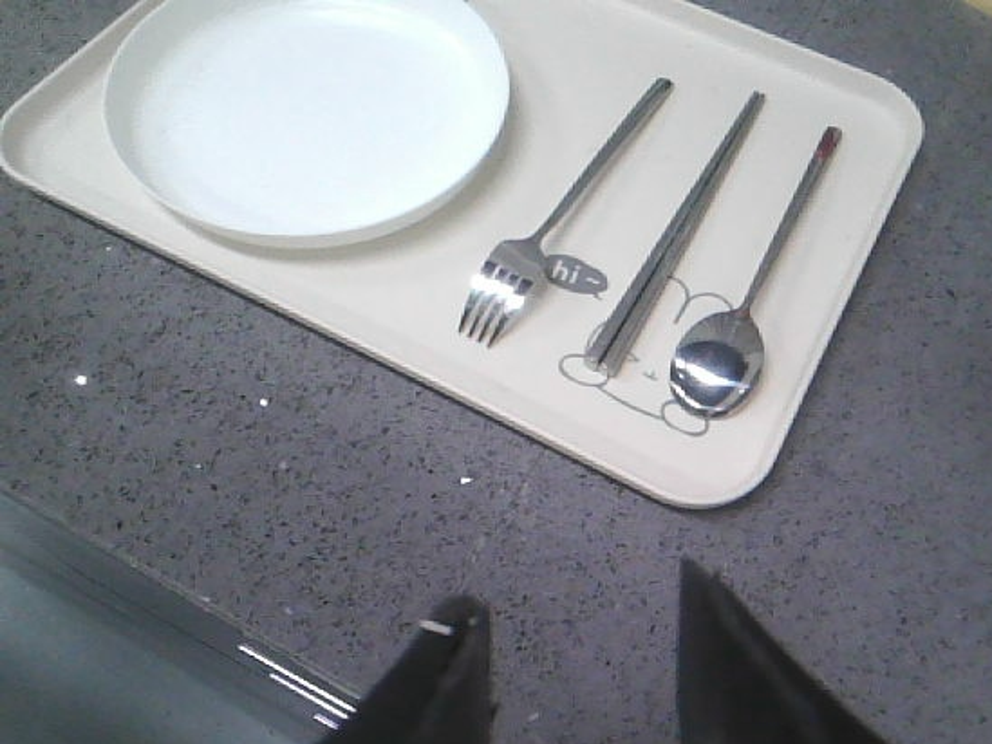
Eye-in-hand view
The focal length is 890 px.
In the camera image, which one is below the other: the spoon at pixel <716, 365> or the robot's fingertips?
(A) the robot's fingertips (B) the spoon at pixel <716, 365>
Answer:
(A)
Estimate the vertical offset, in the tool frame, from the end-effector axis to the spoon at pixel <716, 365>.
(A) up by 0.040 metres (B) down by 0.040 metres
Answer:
(B)
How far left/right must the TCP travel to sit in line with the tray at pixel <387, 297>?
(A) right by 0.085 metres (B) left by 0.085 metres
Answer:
(B)
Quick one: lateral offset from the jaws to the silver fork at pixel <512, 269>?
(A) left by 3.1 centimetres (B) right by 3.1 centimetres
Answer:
(A)
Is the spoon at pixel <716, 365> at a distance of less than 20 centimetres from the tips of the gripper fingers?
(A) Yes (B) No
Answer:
(B)
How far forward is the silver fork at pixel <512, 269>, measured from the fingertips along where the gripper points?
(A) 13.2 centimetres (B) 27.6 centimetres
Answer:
(B)
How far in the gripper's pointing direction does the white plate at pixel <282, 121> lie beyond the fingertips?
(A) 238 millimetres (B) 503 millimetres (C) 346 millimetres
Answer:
(C)
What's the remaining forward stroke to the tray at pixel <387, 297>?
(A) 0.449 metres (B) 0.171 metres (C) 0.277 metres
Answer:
(C)
